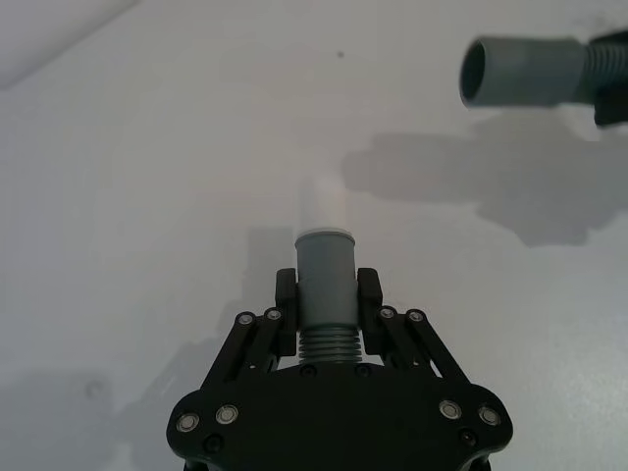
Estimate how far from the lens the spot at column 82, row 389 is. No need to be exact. Approximately 0.18 metres.
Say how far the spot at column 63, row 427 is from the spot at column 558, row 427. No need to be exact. Approximately 0.23 metres.
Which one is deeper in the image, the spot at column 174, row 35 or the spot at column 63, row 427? The spot at column 174, row 35.
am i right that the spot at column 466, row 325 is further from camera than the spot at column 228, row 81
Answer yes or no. No.
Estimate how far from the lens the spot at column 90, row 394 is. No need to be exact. Approximately 0.18 metres.
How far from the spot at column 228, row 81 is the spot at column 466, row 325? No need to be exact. Approximately 0.21 metres.
